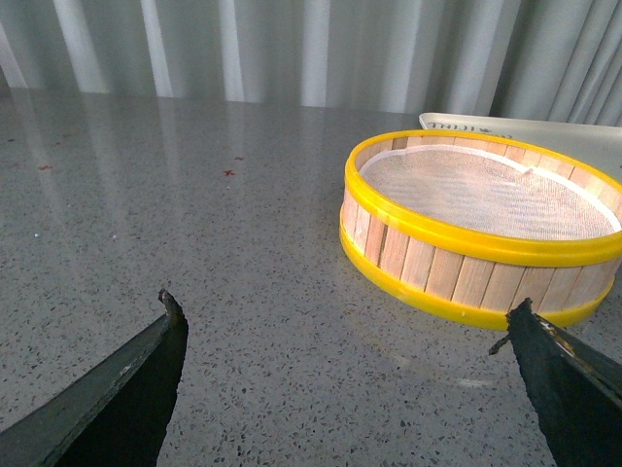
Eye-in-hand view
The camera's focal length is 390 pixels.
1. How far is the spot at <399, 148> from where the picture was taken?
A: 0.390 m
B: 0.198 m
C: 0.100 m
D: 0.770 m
A: 0.390 m
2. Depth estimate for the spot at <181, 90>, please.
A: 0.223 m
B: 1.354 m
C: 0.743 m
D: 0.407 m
C: 0.743 m
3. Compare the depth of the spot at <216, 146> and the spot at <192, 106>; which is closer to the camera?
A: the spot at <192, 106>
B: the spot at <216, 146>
B: the spot at <216, 146>
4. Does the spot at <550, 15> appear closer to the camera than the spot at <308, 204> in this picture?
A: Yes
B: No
B: No
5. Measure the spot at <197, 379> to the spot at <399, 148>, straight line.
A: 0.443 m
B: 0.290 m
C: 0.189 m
B: 0.290 m
